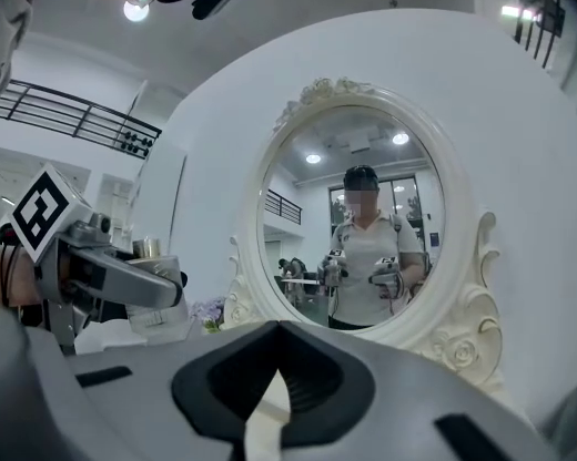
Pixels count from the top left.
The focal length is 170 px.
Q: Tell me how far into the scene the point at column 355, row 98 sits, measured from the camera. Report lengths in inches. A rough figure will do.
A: ~14 in.
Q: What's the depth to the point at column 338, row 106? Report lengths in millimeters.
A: ~407 mm.
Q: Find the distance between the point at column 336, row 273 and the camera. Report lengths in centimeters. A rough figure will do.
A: ~37 cm.
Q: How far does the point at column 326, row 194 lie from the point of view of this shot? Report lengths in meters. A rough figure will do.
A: ~0.42 m.
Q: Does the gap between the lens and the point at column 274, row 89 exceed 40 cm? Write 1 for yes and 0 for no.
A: 1
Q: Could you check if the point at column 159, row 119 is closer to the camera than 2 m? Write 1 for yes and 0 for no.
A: 0
